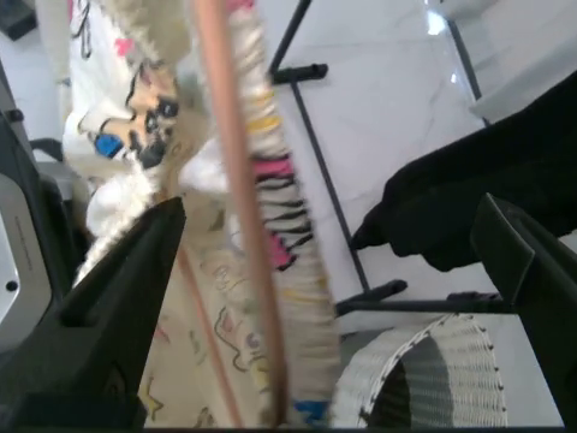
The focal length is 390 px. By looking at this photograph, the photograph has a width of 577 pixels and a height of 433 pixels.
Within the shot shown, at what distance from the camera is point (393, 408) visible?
0.967 meters

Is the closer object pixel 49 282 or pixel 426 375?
pixel 49 282

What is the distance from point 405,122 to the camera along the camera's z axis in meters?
1.341

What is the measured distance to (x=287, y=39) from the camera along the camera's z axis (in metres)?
1.003

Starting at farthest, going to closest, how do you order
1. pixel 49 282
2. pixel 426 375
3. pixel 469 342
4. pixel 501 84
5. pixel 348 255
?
1. pixel 501 84
2. pixel 348 255
3. pixel 426 375
4. pixel 469 342
5. pixel 49 282

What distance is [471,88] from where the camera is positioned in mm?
1449

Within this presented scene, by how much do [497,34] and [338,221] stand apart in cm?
90.1

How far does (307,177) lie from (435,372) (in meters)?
0.630

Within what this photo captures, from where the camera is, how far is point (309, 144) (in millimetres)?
1207

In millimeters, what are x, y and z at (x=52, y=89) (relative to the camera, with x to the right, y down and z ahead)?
(-603, -325, 1004)

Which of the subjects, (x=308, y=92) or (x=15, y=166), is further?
(x=308, y=92)

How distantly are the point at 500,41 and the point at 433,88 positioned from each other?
270 mm

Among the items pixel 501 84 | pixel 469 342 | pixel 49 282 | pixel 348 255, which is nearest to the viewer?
pixel 49 282

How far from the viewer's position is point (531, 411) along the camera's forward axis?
126.0cm

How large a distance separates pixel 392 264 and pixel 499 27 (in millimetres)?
922

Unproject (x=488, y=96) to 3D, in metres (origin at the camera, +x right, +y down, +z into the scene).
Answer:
(0.718, -0.429, 1.361)

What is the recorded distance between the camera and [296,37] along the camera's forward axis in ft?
4.192

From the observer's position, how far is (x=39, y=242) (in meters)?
0.307

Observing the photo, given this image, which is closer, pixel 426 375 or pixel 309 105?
pixel 426 375

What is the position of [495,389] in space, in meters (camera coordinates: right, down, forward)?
(0.398, 0.331, 0.725)

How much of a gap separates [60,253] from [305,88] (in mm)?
1050

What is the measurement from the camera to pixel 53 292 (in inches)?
12.02

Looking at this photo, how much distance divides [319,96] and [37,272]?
1089 mm
